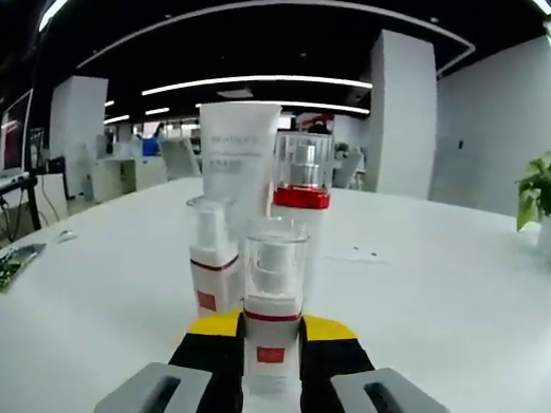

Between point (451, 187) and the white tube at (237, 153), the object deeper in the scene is point (451, 187).
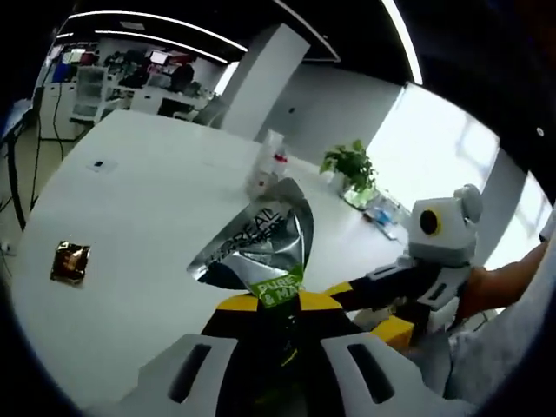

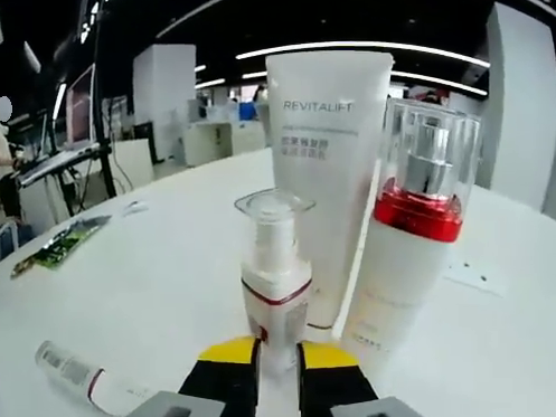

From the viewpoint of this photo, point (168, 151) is 406 cm away.
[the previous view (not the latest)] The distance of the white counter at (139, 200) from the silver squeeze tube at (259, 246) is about 29 cm.
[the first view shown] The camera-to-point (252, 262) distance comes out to 9 cm.
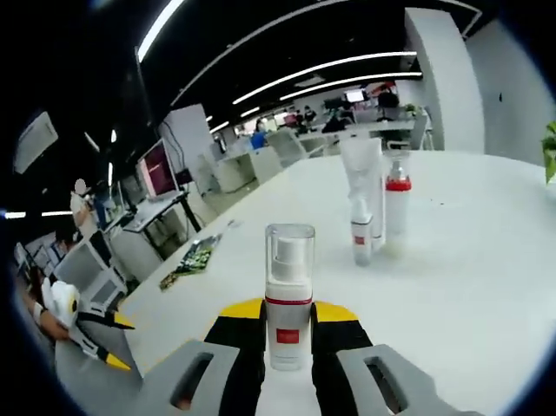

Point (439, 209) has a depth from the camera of 32 cm.
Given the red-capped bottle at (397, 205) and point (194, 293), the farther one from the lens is point (194, 293).
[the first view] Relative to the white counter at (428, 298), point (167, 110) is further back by 456 cm.
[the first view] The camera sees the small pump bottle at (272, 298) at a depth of 9 cm.
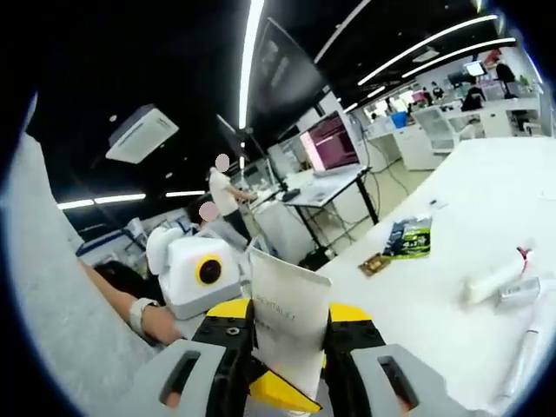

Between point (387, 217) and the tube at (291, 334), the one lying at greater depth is point (387, 217).
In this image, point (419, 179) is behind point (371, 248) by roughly 160 cm.
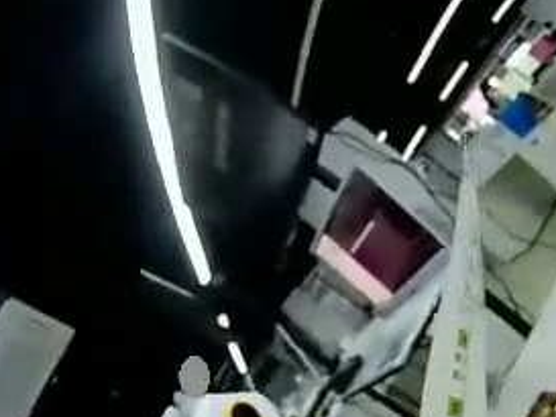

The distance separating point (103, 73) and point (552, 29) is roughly 502 cm.
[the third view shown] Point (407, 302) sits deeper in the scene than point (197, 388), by 3 cm.
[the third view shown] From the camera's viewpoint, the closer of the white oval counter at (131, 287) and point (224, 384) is point (224, 384).
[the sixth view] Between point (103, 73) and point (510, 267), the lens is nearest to point (103, 73).
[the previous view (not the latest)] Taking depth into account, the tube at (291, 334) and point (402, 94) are 587 cm apart.
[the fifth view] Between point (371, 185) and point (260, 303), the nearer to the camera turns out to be point (260, 303).
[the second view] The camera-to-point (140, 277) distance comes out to 17 cm.
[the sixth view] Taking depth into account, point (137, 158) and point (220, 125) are 240 cm apart.
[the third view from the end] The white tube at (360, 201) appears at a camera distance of 24 cm.
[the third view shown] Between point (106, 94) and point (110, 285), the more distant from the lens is point (106, 94).
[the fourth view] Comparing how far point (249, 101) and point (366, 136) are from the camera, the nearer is point (366, 136).
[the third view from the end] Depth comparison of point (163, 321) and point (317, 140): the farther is point (317, 140).
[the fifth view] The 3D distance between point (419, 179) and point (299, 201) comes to 222 cm.
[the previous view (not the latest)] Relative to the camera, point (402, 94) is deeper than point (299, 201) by 284 cm.
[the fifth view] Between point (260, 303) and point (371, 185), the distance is 322 cm.
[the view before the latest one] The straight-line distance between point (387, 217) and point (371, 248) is 14 cm.
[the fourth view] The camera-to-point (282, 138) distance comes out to 181 cm.
